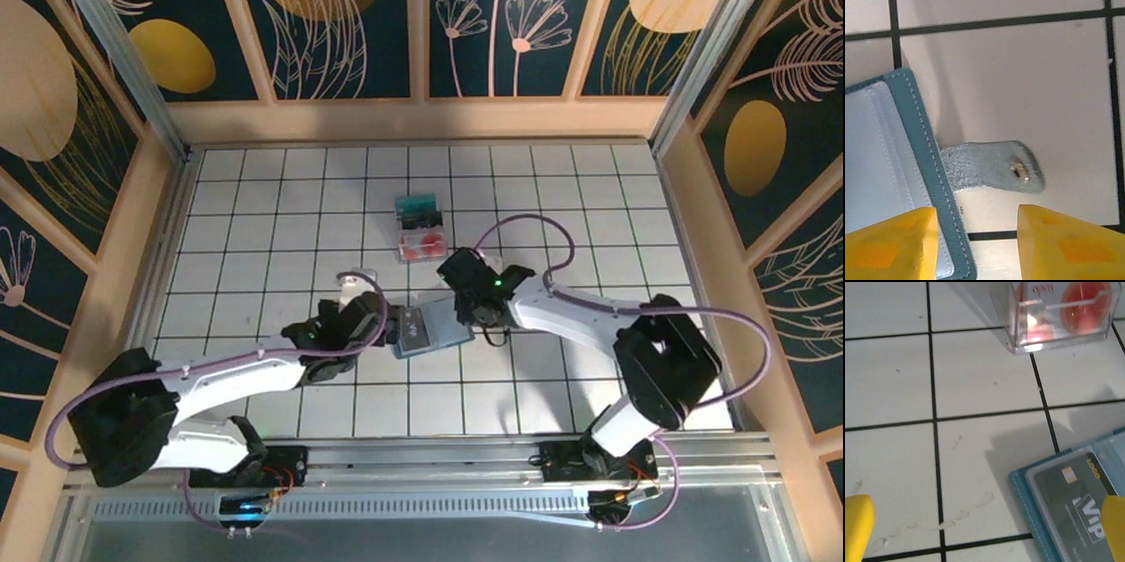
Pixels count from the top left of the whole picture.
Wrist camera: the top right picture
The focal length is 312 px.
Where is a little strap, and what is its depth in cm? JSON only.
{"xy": [994, 170], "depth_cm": 14.5}
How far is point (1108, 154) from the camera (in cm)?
14.3
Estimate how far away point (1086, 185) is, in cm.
14.4
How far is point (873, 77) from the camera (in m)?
0.149
